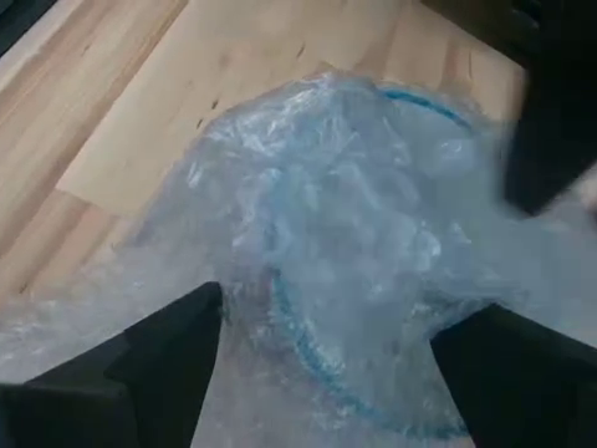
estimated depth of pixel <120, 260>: 6.8 in
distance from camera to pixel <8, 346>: 5.7 in
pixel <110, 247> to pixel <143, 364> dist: 5.0 in
